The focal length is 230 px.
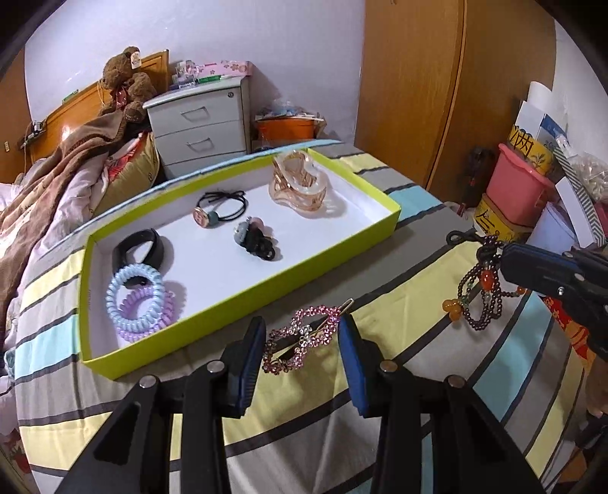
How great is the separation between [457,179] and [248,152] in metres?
0.84

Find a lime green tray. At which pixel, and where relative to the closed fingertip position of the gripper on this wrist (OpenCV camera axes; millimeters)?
(243, 293), offset (-33, -16, 2)

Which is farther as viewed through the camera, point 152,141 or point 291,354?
point 152,141

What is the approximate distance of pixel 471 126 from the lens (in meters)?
0.48

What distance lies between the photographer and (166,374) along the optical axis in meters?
0.12

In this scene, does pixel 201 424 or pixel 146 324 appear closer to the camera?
pixel 201 424

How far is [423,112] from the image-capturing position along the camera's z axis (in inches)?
21.95

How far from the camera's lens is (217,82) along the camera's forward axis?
69.4 cm

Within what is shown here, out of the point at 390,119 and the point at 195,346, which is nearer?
the point at 195,346

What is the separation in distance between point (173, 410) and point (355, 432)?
0.331 feet

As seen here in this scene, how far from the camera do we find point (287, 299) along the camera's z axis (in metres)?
0.17

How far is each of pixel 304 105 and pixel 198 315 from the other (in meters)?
1.36

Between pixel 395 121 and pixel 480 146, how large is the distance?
0.36 meters

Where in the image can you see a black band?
[146,247]

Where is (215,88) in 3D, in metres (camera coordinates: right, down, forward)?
(-0.310, -0.628, 0.637)

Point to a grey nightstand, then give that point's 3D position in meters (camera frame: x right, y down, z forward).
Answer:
(201, 125), at (-0.383, -0.526, 0.739)

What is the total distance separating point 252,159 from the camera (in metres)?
0.32

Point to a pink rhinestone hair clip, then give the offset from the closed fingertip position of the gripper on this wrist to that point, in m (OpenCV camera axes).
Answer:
(302, 340), offset (0.001, 0.005, -0.017)

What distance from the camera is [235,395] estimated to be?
0.07 metres

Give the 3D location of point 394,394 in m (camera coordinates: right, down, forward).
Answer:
(0.030, 0.043, 0.062)

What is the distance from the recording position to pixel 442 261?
0.628 feet
